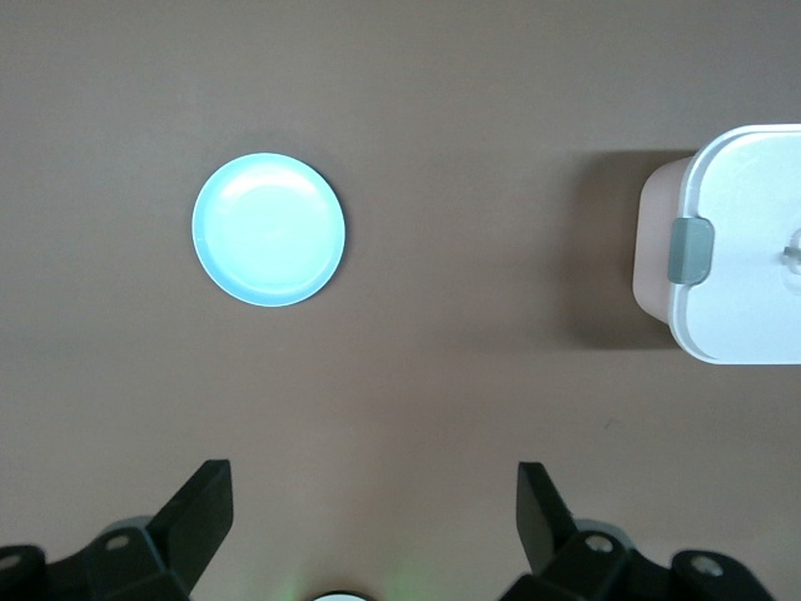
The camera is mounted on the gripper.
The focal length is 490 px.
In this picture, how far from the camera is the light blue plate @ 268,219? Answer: 59.7 centimeters.
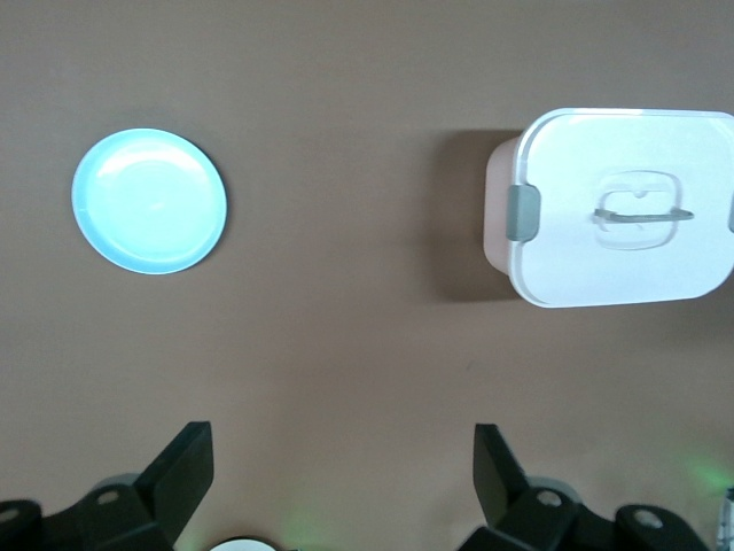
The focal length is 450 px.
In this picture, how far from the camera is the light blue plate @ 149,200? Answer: 57.7 centimeters.
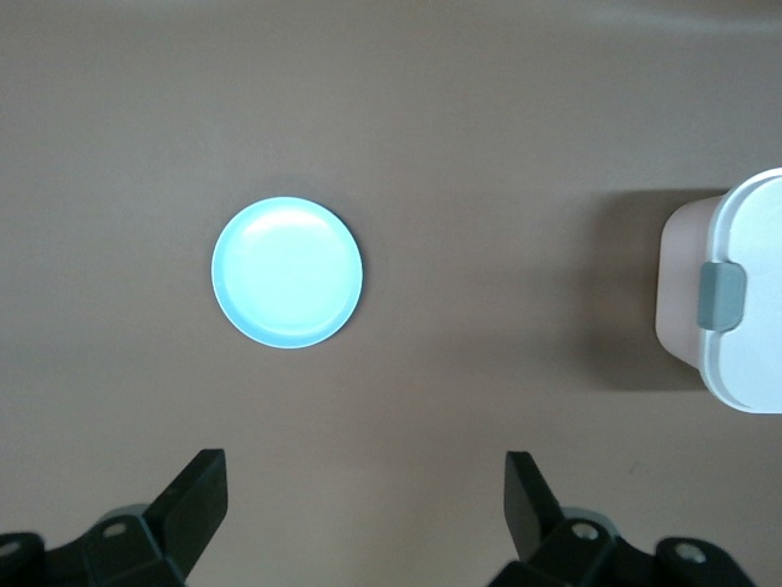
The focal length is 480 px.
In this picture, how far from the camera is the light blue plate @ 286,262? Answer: 58.8 centimeters.
